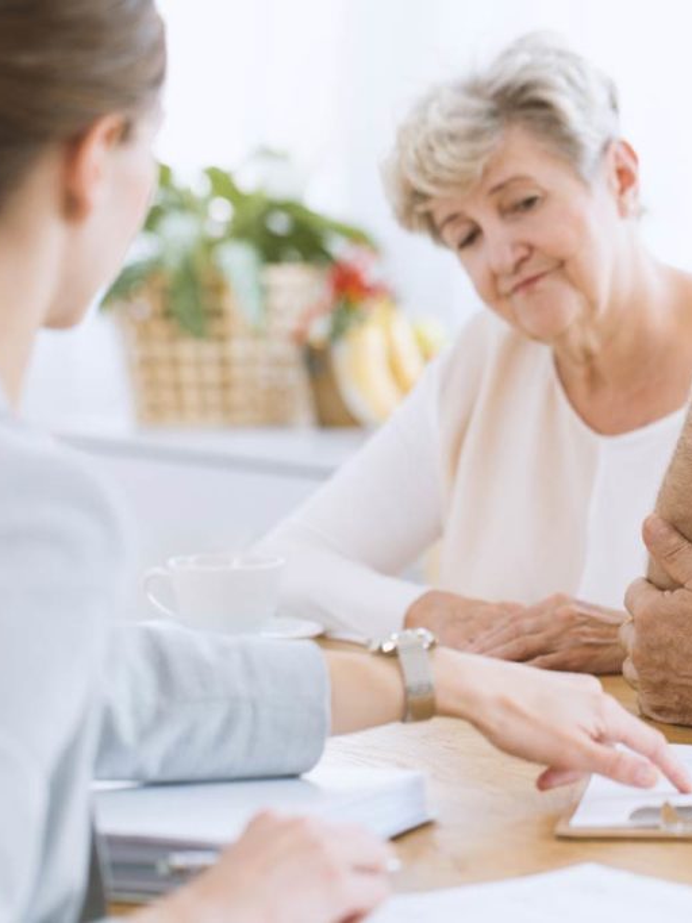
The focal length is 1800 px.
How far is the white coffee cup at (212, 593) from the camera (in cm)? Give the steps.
Edge pixels: (143, 588), (277, 593)
Actual size ≈ 13.6 cm
Size in pixels = √((277 - 143)² + (593 - 588)²) = 134 px
Distance = focal length · actual size / size in pixels = 1800 · 13.6 / 134 = 182.7 cm
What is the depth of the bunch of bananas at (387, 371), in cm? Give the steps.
Edge pixels: (423, 322), (354, 418)
Actual size ≈ 24.1 cm
Size in pixels = √((423 - 354)² + (418 - 322)²) = 118 px
Distance = focal length · actual size / size in pixels = 1800 · 24.1 / 118 = 367.6 cm
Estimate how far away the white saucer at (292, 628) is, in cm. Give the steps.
Edge pixels: (264, 626), (325, 632)
Actual size ≈ 6.8 cm
Size in pixels = √((325 - 264)² + (632 - 626)²) = 61 px
Distance = focal length · actual size / size in pixels = 1800 · 6.8 / 61 = 200.7 cm
